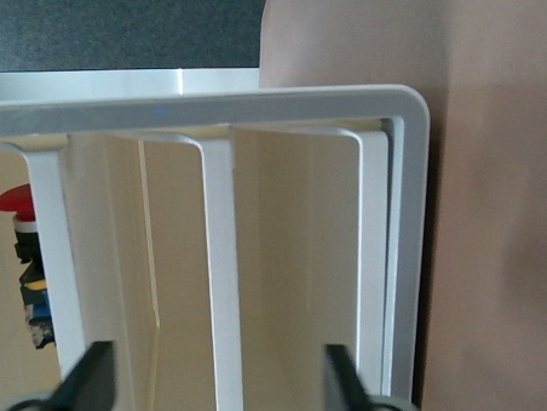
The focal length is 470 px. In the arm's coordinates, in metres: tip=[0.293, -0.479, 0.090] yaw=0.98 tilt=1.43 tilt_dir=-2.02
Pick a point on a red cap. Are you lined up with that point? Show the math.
Red cap: pixel (16, 200)
Where the gripper would land if lowered straight down: (471, 351)
Gap right in the picture ≈ -0.071 m
Gap up in the picture ≈ 0.051 m
Picture right, in the arm's axes = (cos(yaw), sin(yaw)) = (cos(0.98), sin(0.98)) = (0.557, 0.830)
Picture up, in the arm's axes = (-sin(yaw), cos(yaw)) = (-0.830, 0.557)
Move = gap right · picture right + gap up · picture up = -0.071 · (0.557, 0.830) + 0.051 · (-0.830, 0.557) = (-0.082, -0.031) m
Goal = tip + move = (0.293, -0.479) + (-0.082, -0.031) = (0.211, -0.510) m
Length of the move = √((-0.082)² + (-0.031)²) = 0.088 m
Lined up (within 0.02 m)? 0.088 ≥ 0.02, so no
